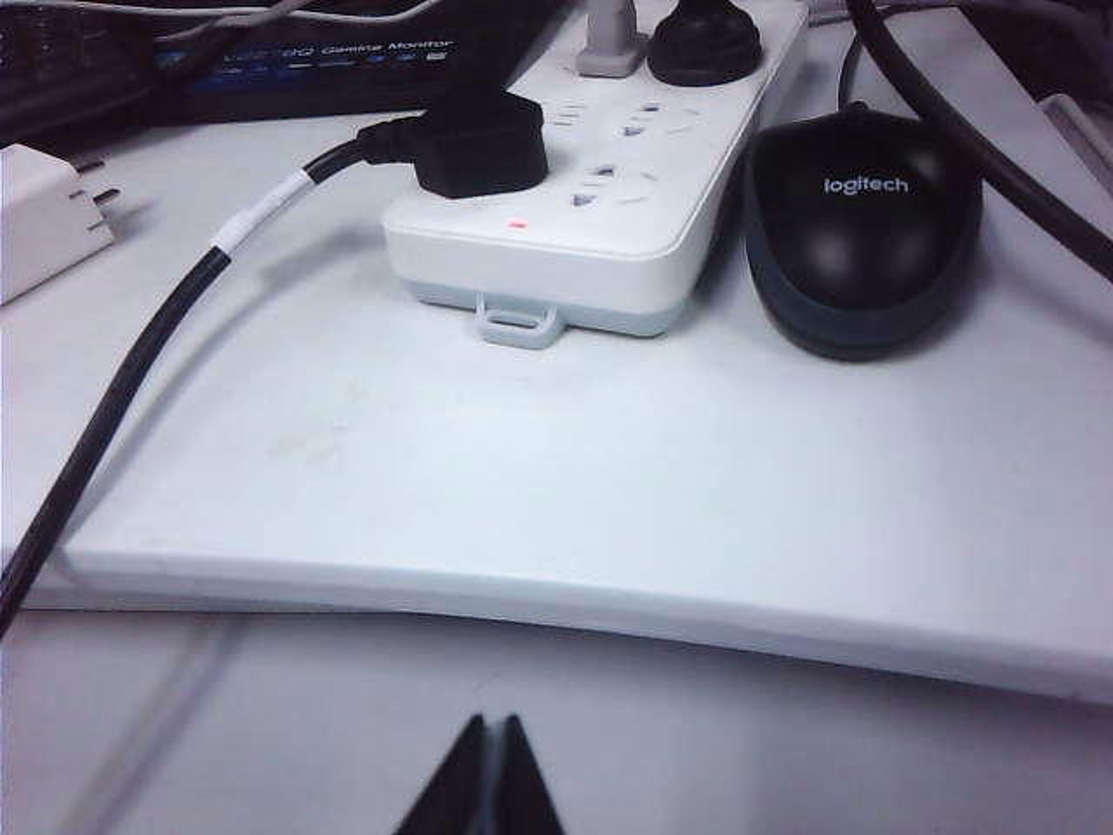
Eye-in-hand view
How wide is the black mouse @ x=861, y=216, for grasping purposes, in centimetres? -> about 5.6 cm
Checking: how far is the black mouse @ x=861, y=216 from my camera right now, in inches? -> about 7.5 in
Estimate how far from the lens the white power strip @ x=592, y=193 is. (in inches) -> about 8.6 in
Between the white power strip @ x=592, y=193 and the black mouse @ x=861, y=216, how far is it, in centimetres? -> about 7.1 cm
